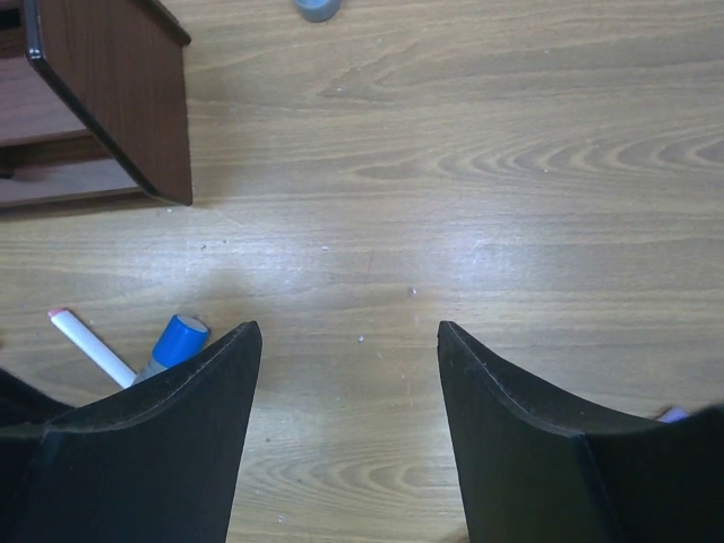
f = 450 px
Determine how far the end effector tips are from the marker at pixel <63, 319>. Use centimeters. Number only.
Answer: 28.1
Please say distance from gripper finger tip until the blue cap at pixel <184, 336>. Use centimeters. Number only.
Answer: 18.9
